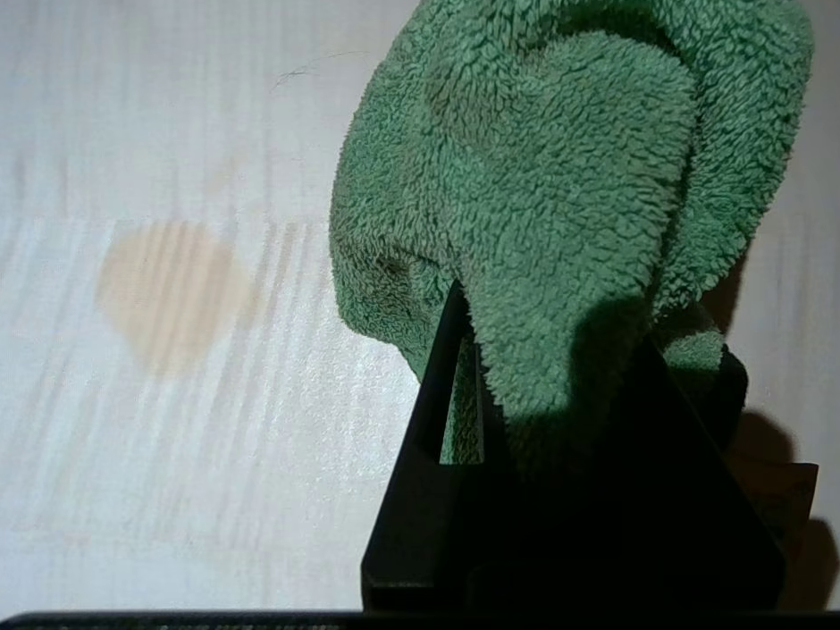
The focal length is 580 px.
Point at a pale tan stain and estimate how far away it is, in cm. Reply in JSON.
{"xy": [170, 291], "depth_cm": 24.6}
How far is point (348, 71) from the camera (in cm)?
25.6
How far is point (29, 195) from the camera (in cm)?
26.4
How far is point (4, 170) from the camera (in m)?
0.268
